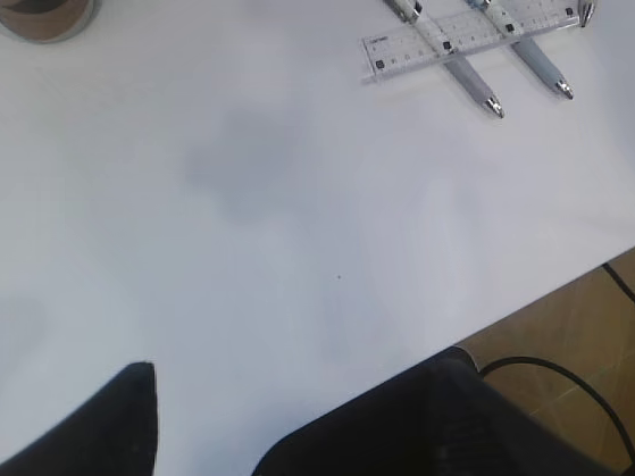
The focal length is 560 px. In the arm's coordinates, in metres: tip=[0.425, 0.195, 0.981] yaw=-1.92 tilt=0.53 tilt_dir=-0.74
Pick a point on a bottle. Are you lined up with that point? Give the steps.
Bottle: pixel (42, 22)
Spot straight below the gripper: (210, 351)
Gap right in the picture ~ -0.093 m
Gap up in the picture ~ 0.174 m
Picture right, in the arm's axes = (cos(yaw), sin(yaw)) = (cos(-1.92), sin(-1.92)) = (-0.342, -0.940)
Picture up, in the arm's axes = (-sin(yaw), cos(yaw)) = (0.940, -0.342)
Move = gap right * picture right + gap up * picture up = -0.093 * (-0.342, -0.940) + 0.174 * (0.940, -0.342) = (0.195, 0.028) m
Target = tip + move = (0.425, 0.195) + (0.195, 0.028) = (0.620, 0.223) m
Distance to move = sqrt(0.195**2 + 0.028**2) = 0.197 m
Lined up (within 0.02 m)? 0.197 >= 0.02, so no
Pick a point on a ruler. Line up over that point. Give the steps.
Ruler: pixel (399, 51)
Spot straight below the gripper: (210, 351)
Gap right in the picture ~ 0.117 m
Gap up in the picture ~ 0.192 m
Picture right, in the arm's axes = (cos(yaw), sin(yaw)) = (cos(-1.92), sin(-1.92)) = (-0.342, -0.940)
Picture up, in the arm's axes = (-sin(yaw), cos(yaw)) = (0.940, -0.342)
Move = gap right * picture right + gap up * picture up = 0.117 * (-0.342, -0.940) + 0.192 * (0.940, -0.342) = (0.140, -0.176) m
Target = tip + move = (0.425, 0.195) + (0.140, -0.176) = (0.565, 0.019) m
Distance to move = sqrt(0.140**2 + (-0.176)**2) = 0.225 m
Lined up before the move (within 0.02 m)? 0.225 >= 0.02, so no
